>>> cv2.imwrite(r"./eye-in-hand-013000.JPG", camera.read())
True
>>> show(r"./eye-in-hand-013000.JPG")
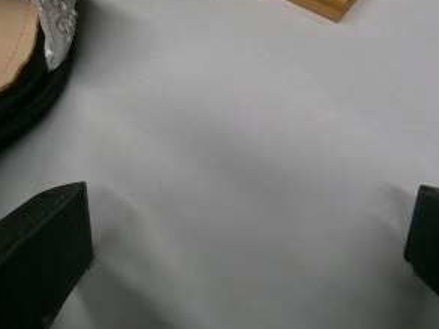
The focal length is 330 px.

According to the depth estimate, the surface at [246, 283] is 0.10 meters from the camera.
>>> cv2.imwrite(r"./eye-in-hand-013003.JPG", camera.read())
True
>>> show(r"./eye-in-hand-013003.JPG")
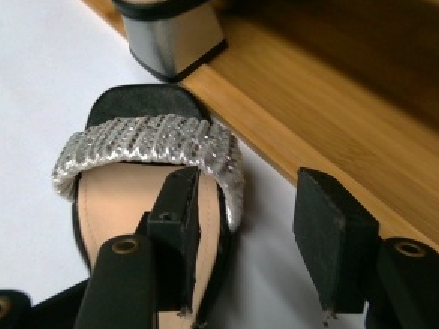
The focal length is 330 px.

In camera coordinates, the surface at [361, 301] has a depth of 0.08 meters.
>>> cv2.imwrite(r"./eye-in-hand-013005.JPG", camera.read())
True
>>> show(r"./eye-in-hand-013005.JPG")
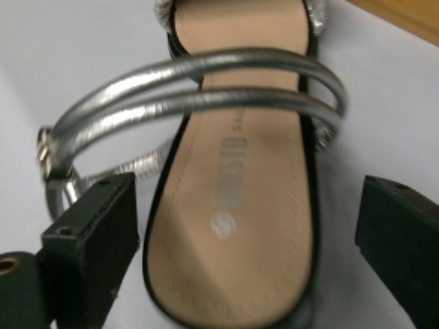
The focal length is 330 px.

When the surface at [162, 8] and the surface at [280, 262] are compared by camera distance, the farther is the surface at [162, 8].
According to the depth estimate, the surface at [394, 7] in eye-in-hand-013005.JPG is 0.18 meters from the camera.
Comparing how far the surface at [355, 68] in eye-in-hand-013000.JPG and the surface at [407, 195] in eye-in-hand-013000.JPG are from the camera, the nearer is the surface at [407, 195] in eye-in-hand-013000.JPG.
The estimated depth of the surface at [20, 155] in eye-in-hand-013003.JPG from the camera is 0.21 meters.
